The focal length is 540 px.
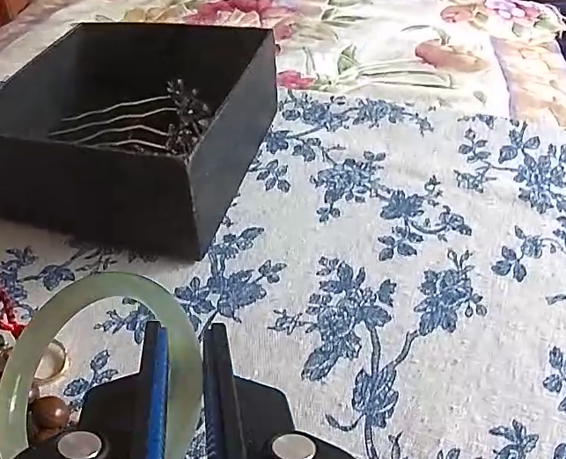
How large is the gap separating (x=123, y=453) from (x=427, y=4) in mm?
1280

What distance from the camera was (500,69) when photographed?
972mm

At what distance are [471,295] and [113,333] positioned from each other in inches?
5.93

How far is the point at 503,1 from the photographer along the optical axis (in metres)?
1.212

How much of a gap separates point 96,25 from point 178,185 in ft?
0.538

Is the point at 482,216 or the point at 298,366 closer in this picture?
the point at 298,366

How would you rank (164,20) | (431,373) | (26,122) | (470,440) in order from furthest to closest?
(164,20)
(26,122)
(431,373)
(470,440)

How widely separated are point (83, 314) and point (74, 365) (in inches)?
1.02

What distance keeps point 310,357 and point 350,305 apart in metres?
0.030

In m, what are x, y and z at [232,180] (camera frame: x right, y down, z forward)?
(-0.024, -0.023, 0.257)

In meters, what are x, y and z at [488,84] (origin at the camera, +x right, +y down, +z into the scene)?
(0.386, -0.256, 0.922)

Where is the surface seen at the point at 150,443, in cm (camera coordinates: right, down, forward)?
(-2.0, 3.5, 8.2)

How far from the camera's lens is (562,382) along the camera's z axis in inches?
7.50

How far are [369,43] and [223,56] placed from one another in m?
0.835

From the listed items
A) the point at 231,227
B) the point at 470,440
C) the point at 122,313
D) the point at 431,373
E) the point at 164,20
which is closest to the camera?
the point at 470,440

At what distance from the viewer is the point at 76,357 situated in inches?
7.94

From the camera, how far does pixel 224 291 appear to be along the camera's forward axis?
22.8 centimetres

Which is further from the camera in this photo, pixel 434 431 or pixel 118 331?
pixel 118 331

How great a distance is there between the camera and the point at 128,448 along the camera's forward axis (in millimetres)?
80

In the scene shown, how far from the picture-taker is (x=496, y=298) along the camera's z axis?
22.2 centimetres

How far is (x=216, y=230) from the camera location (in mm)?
248

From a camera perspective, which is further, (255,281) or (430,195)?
(430,195)

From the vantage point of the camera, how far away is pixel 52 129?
29.8 centimetres
